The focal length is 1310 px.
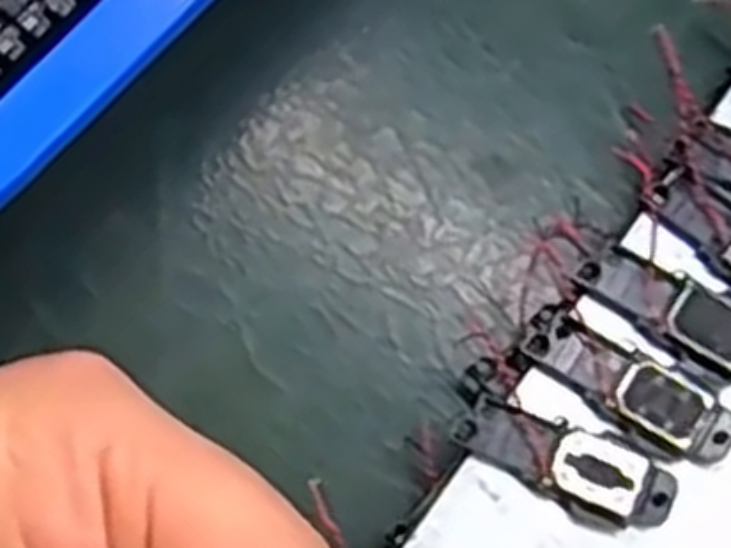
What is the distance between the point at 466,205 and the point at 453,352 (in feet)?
0.104

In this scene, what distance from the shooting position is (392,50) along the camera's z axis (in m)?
0.288

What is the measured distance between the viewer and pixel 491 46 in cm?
29.2

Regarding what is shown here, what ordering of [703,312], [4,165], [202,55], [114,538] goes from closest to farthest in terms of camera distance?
[114,538] < [4,165] < [703,312] < [202,55]

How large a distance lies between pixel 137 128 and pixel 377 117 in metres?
0.051

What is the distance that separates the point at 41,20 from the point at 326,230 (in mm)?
73

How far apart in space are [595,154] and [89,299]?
11.0cm

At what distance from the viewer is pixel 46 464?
17.7 cm

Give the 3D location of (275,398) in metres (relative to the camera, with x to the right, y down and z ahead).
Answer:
(-0.018, 0.025, 0.265)

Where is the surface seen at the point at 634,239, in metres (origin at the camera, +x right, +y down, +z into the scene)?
(0.050, -0.007, 0.261)

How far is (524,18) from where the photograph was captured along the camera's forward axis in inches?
11.58

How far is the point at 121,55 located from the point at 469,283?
8.7 cm

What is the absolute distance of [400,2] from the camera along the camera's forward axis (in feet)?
0.957

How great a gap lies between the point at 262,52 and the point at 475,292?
6.9cm

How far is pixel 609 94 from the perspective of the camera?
0.289 m

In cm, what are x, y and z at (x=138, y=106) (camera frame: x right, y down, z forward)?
(-4.9, -3.6, 27.8)

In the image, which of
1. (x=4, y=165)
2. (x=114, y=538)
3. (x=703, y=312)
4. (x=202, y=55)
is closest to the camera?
(x=114, y=538)

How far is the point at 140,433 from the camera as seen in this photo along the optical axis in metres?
0.183

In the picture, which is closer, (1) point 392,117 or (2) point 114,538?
(2) point 114,538

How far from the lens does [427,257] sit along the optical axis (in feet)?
0.902

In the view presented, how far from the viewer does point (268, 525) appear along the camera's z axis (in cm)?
18.5

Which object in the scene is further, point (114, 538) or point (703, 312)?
point (703, 312)
